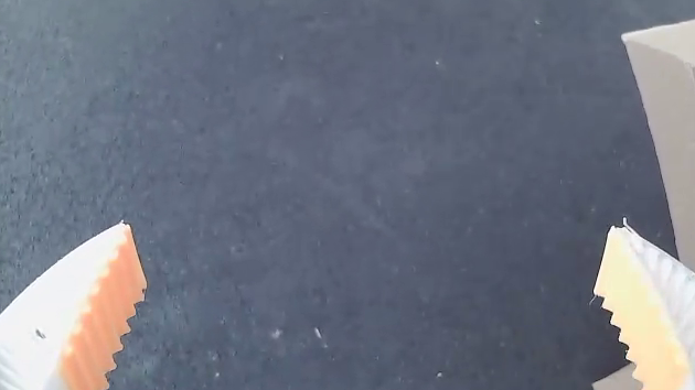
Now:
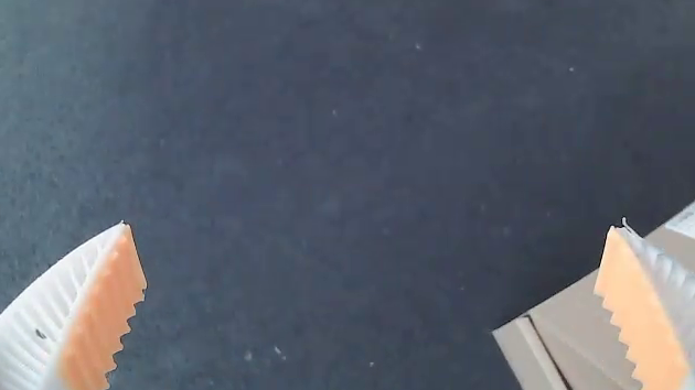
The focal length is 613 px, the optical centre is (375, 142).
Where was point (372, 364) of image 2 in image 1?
[435, 371]
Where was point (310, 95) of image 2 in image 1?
[412, 39]
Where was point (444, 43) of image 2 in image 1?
[566, 29]
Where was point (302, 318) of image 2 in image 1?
[356, 295]
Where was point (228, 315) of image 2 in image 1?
[256, 270]
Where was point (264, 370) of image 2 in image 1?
[287, 353]
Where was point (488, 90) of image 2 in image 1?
[608, 88]
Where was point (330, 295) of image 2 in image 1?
[398, 273]
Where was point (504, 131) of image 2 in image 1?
[622, 134]
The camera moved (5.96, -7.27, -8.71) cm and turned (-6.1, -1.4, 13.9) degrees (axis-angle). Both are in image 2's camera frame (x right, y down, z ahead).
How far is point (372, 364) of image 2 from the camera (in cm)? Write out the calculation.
In image 1: (435, 371)
Lens distortion: too large to triangulate
Depth ≈ 36.9 cm
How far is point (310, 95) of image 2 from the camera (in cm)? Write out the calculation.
In image 1: (412, 39)
Lens distortion: small
Without the rotation = (412, 39) rotated by (6.1, 1.4, -13.9) degrees = (393, -37)
Disparity in y = -37 - 95 = -132 px
Pixels from centre = -37 - 142 = -179 px
Depth = (focal length × move down - pixels from centre × move ahead) / disparity = (613 × (-7.27) - (-179) × (-8.71)) / (-132) = (-4456.51 - 1559.09) / (-132) = -6015.6 / (-132) = 45.6 cm
